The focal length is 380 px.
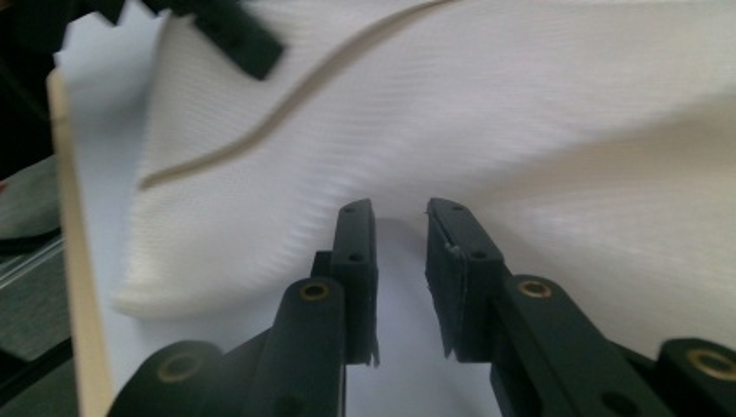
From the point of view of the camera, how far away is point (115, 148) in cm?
23.7

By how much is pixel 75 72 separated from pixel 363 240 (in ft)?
1.136

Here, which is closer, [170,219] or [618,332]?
[618,332]

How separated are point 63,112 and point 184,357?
31.0 centimetres

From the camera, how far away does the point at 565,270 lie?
11.5 centimetres

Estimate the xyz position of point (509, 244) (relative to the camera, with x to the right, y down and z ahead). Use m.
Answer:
(0.048, 0.012, 0.127)

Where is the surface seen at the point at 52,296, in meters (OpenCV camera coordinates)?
(-0.884, 0.248, 1.053)

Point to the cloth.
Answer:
(519, 112)

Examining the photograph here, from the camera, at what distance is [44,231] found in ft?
3.828

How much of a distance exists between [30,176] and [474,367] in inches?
67.93

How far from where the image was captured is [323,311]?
0.064 metres

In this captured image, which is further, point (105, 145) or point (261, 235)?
point (105, 145)

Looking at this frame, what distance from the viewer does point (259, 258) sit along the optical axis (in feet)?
0.481

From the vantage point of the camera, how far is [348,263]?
0.248 ft

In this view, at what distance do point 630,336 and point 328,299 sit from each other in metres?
0.084

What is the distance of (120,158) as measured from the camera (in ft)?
0.755

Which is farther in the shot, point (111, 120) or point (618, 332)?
point (111, 120)

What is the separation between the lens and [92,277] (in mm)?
187
